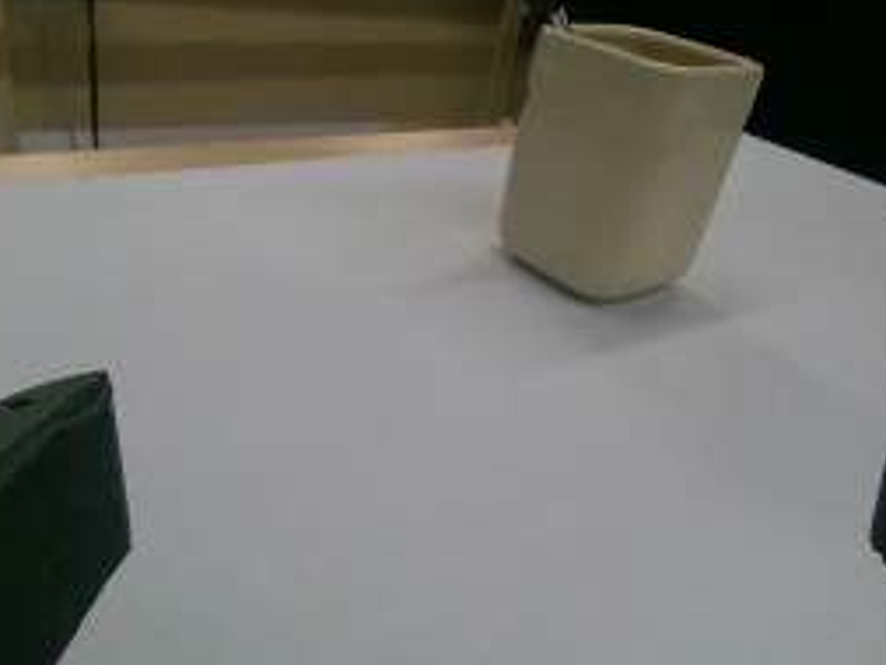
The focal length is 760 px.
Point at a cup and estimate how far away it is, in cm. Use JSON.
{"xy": [625, 159], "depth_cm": 31.6}
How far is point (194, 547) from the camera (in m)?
0.207
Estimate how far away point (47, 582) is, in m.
0.074
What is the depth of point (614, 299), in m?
0.357
